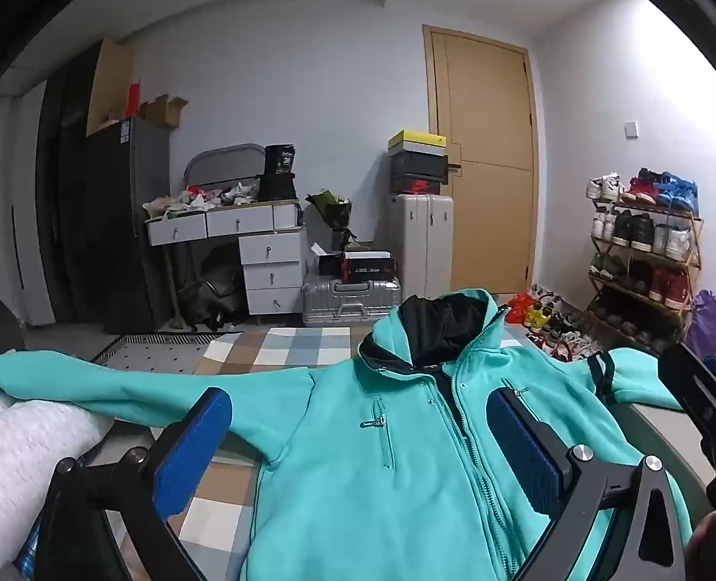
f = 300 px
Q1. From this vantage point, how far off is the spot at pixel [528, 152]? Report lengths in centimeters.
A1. about 195.9 centimeters

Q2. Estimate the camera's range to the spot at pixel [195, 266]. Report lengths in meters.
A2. about 1.901 meters

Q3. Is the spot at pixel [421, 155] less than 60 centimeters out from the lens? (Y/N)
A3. N

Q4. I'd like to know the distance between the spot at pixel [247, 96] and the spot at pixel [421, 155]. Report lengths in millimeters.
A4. about 1325 millimeters

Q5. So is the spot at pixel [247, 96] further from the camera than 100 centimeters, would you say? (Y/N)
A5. Y

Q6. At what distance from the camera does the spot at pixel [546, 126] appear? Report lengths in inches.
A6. about 72.9 inches

